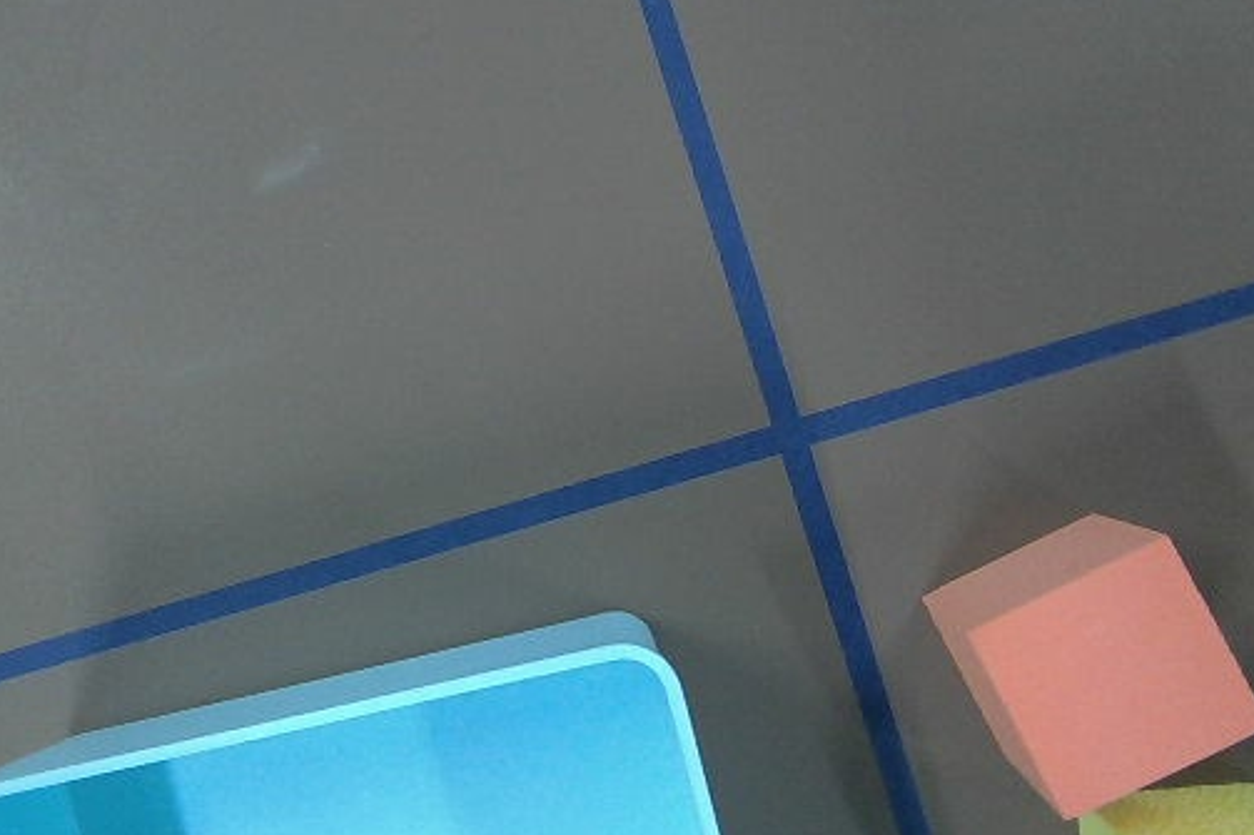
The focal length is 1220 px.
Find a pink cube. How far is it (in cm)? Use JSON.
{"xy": [1093, 659], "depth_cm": 33.7}
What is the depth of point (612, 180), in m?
0.415
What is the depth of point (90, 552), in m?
0.436
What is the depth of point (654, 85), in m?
0.414
